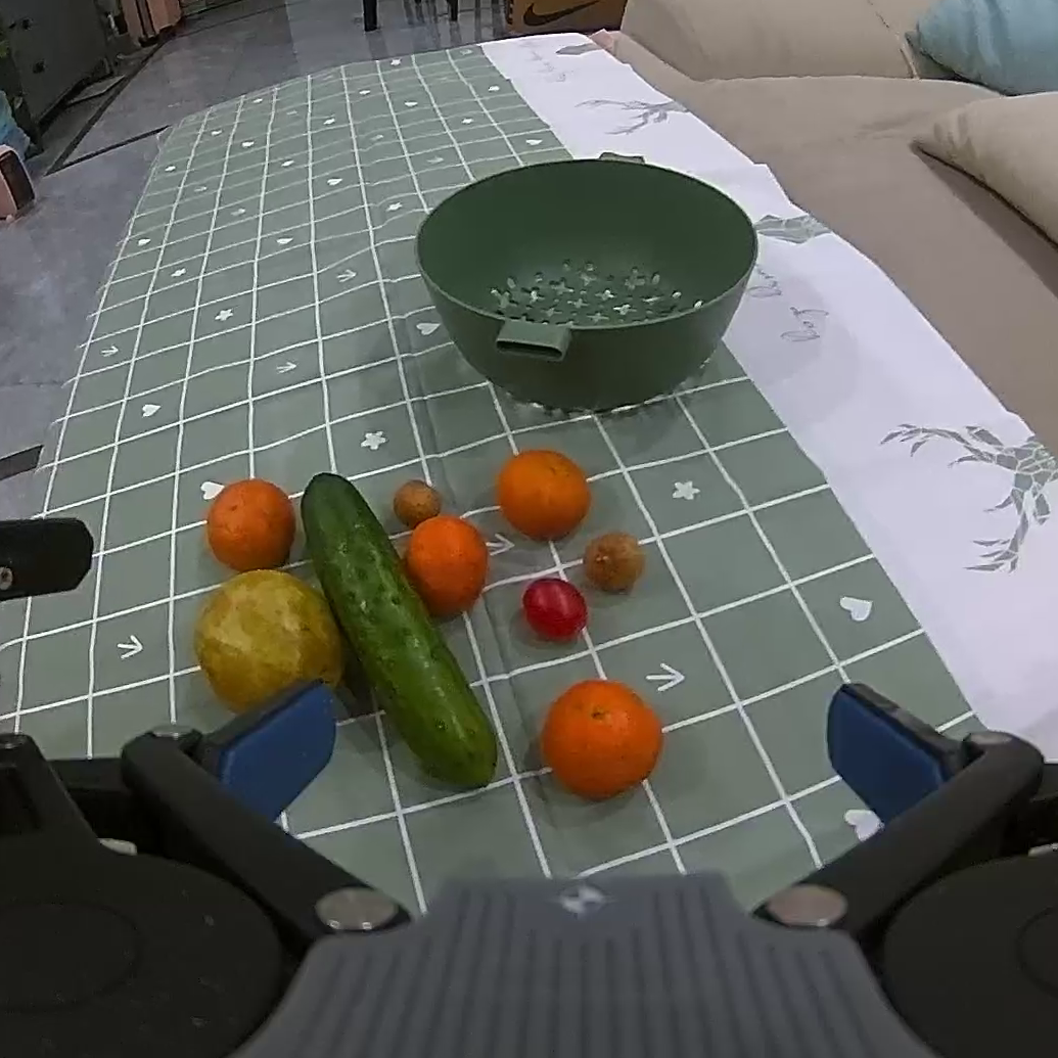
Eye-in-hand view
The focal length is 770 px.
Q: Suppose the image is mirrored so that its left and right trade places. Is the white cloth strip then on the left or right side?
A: Left
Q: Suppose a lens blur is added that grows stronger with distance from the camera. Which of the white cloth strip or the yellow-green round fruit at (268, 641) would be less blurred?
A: The yellow-green round fruit
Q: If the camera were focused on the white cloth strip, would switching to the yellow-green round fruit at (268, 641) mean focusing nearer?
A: Yes
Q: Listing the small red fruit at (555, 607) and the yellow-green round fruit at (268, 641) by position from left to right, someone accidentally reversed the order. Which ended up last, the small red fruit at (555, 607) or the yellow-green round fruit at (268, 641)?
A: The yellow-green round fruit
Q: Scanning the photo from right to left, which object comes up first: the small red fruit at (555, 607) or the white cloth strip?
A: The white cloth strip
